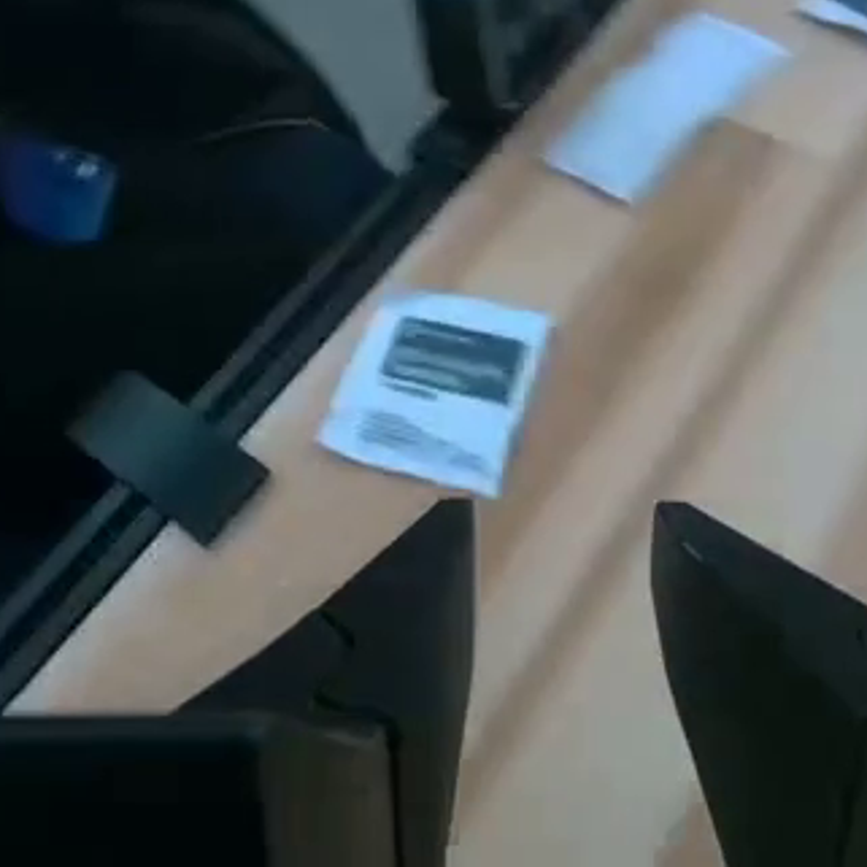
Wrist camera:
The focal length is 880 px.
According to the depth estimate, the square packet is 24 cm from the camera.
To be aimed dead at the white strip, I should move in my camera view up.
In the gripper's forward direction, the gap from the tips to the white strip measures 21 cm.
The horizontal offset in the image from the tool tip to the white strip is 5 cm to the right.
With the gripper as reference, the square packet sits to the left.
